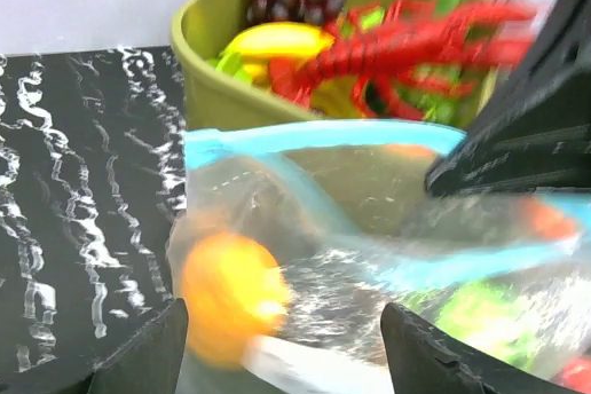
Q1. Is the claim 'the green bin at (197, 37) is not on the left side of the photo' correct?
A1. no

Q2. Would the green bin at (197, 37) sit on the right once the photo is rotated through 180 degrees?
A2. yes

